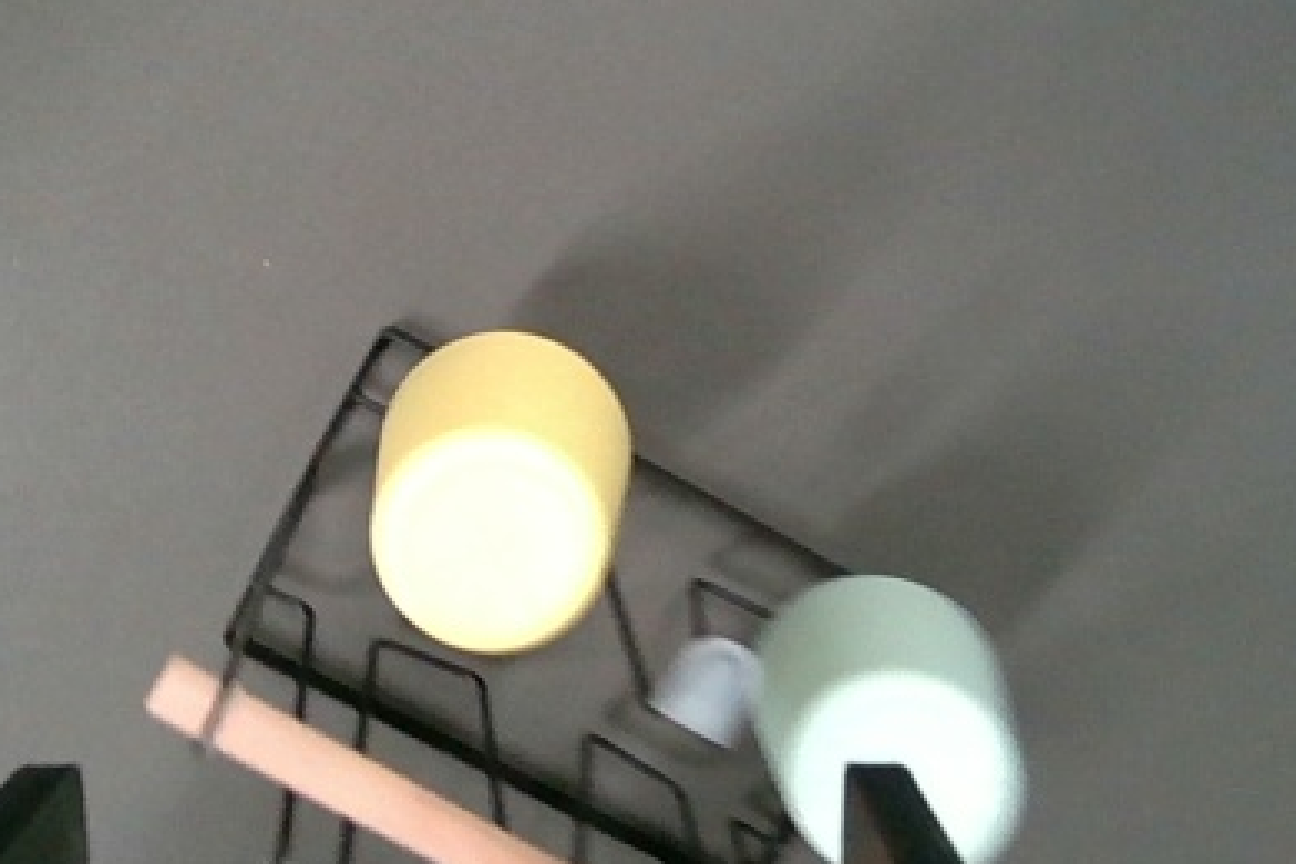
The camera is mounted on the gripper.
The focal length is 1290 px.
Tell me if the yellow cup @ <500, 500> would slide into a 5 in opening without touching the sides. Write 1 for yes and 0 for no.
Answer: 1
Seen from the camera, which is farther off, the rack @ <304, 593> or the mint cup @ <888, 719>? Reply in plain English.
Answer: Comparing the rack @ <304, 593> with the mint cup @ <888, 719>, the object at greater depth is the rack.
Next, the distance between the mint cup @ <888, 719> and the yellow cup @ <500, 500>. Give it in inches. No need to be exact. Reply in plain English.
Answer: Between the mint cup @ <888, 719> and the yellow cup @ <500, 500>, the distance is 4 in.
The yellow cup @ <500, 500> — depth in inches? No need to be exact. Reply in plain English.
Answer: The distance between the camera and the yellow cup @ <500, 500> comes out to 12 in.
